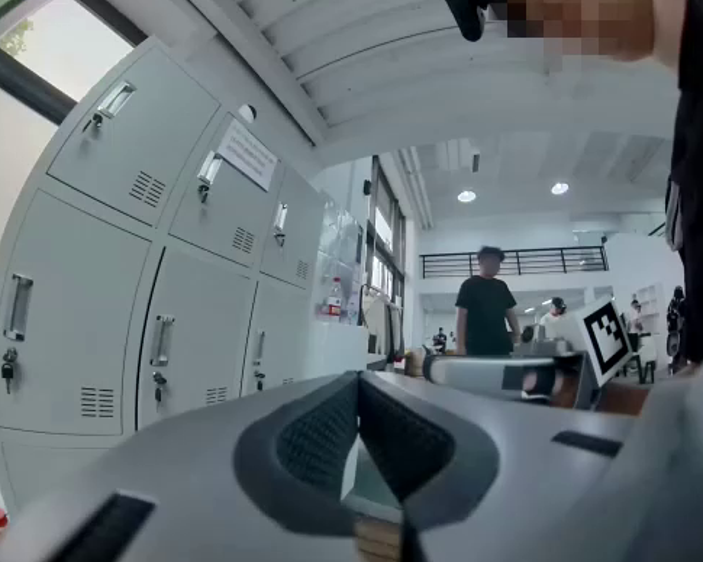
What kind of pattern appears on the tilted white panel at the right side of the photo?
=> The panel bears a square, black-and-white blocky marker pattern.
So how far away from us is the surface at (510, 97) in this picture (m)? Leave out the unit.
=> 0.94
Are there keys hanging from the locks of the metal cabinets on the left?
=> Yes, there are.
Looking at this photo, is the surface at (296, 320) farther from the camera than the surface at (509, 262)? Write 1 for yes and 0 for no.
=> 0
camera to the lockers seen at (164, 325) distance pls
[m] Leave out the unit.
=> 0.39
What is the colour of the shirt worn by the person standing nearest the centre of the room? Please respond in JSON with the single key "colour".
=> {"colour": "black"}
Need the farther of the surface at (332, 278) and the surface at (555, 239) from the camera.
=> surface at (555, 239)
